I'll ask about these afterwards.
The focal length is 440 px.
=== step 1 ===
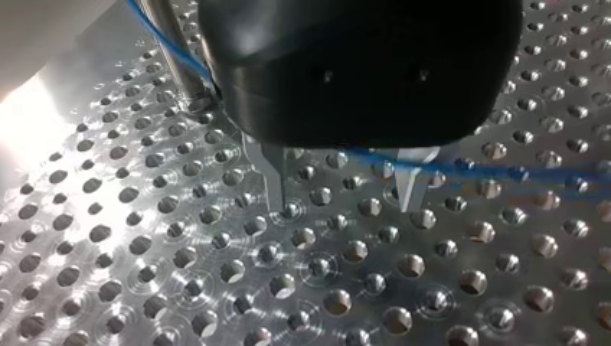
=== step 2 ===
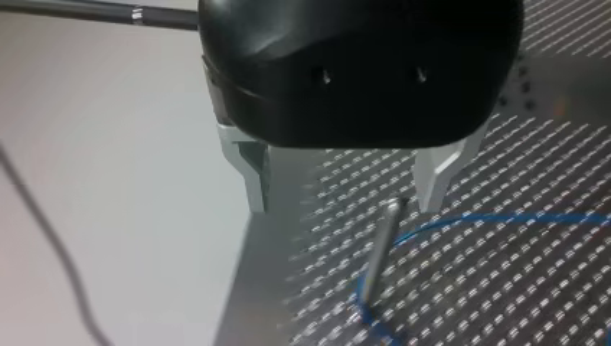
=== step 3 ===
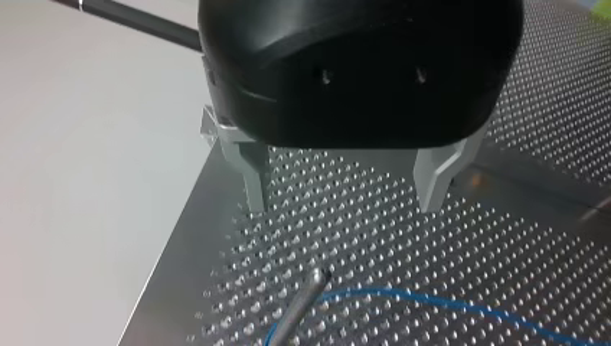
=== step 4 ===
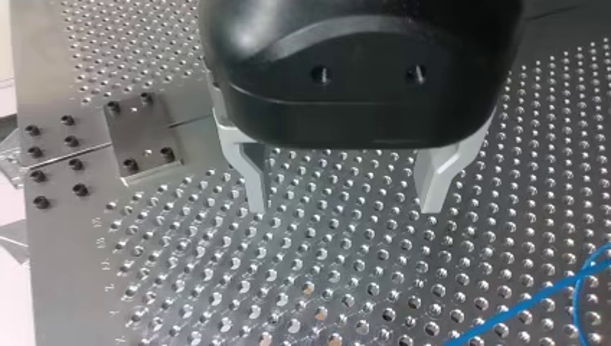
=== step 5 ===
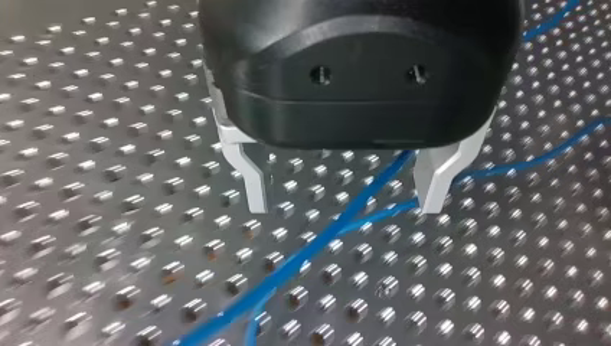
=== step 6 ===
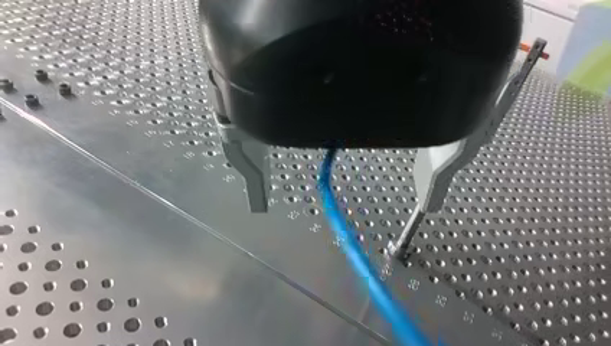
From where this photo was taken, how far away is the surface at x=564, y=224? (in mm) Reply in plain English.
410 millimetres.
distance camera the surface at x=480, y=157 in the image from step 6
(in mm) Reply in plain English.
It's 471 millimetres away.
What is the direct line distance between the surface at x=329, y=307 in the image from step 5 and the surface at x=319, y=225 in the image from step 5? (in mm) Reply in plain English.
It's about 42 millimetres.
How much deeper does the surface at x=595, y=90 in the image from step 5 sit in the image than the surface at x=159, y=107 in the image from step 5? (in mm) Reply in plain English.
It's 81 millimetres deeper.
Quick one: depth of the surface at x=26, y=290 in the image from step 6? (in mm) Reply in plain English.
The camera is 232 millimetres from the surface at x=26, y=290 in the image from step 6.
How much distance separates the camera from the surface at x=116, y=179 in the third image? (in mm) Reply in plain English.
I'd estimate 429 millimetres.
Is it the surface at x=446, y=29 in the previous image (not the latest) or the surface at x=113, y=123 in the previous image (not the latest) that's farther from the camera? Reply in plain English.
the surface at x=113, y=123 in the previous image (not the latest)
